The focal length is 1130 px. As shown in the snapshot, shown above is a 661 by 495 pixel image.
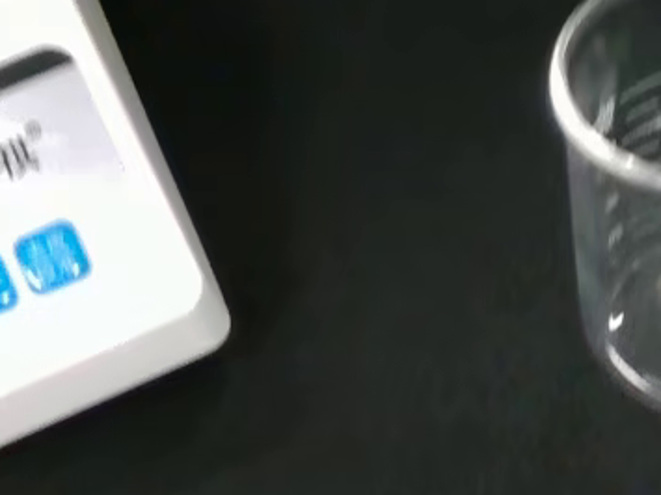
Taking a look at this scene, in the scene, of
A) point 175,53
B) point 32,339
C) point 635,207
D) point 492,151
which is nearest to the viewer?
point 635,207

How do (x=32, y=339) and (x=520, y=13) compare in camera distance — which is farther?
(x=520, y=13)

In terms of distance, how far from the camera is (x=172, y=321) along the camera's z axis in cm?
23.9

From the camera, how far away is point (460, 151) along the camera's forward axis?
0.904 ft

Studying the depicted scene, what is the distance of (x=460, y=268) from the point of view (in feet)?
0.838

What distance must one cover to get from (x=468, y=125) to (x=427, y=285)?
0.047 meters

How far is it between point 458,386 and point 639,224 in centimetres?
6.5

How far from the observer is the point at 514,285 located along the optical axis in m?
0.249

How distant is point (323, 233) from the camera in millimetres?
270

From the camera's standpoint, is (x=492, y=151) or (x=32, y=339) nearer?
(x=32, y=339)

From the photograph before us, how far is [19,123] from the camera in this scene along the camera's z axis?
247mm

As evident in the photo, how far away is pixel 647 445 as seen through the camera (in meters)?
0.221

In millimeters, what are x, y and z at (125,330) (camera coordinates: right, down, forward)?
(-43, 17, 238)

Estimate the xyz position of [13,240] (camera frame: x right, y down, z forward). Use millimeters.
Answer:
(-66, -1, 241)

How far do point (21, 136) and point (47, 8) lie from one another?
0.030 meters

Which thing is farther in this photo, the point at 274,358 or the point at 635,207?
the point at 274,358

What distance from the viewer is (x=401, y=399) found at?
239 millimetres

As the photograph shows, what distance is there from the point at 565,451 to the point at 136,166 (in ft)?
0.351

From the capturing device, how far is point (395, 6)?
31.1 cm

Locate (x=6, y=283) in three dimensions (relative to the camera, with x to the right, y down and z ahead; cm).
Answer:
(-6.7, 0.8, 23.9)

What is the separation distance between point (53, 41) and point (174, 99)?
5.8 cm

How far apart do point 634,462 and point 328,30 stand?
0.149 m

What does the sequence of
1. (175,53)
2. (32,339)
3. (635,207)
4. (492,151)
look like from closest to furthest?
(635,207) < (32,339) < (492,151) < (175,53)
